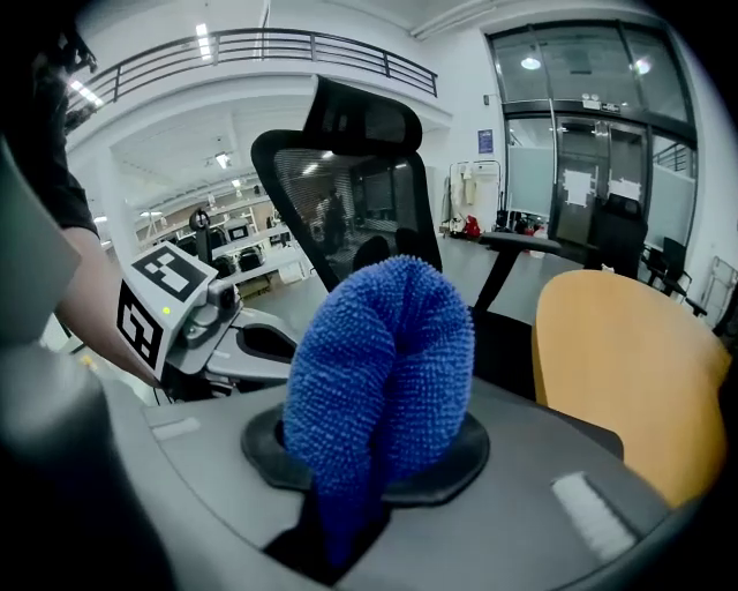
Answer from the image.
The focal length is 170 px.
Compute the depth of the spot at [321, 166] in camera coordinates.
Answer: Looks like 314 mm.
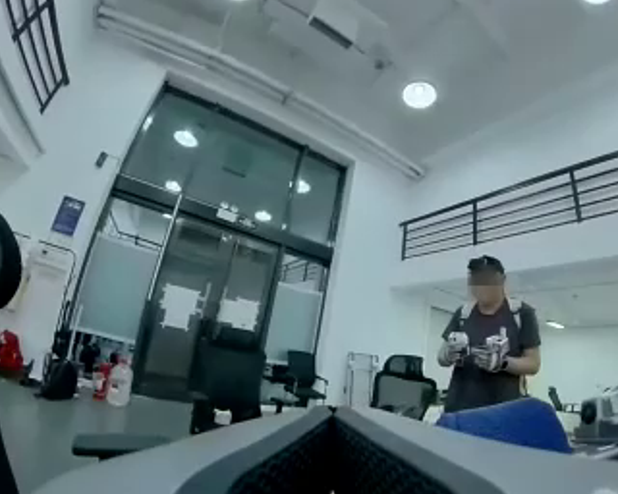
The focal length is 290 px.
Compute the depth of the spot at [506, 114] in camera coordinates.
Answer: Looks like 3830 mm.
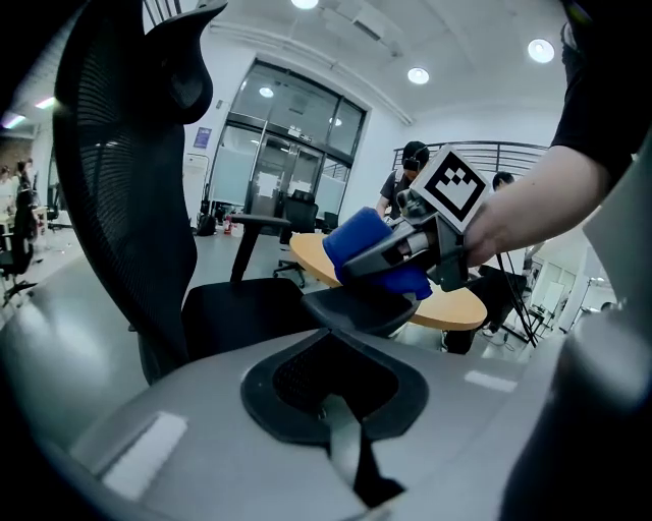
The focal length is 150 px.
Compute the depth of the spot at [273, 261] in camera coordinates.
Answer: Looks like 2291 mm.
